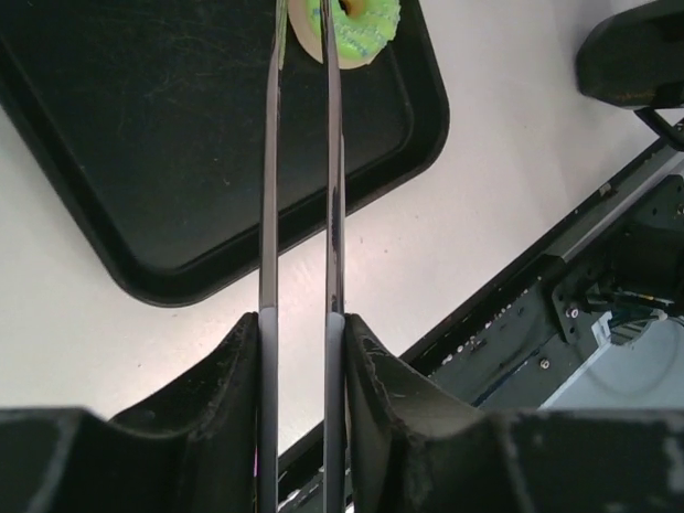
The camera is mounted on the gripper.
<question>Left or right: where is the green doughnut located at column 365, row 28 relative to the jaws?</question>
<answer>With the gripper as reference, the green doughnut located at column 365, row 28 sits to the right.</answer>
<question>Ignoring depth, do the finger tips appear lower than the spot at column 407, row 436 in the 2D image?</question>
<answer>No.</answer>
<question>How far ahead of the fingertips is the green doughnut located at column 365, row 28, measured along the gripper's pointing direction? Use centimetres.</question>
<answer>Measured along the approach axis, the fingertips are short of the green doughnut located at column 365, row 28 by 20.2 centimetres.</answer>
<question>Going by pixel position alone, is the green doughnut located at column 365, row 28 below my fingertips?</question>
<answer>No.</answer>
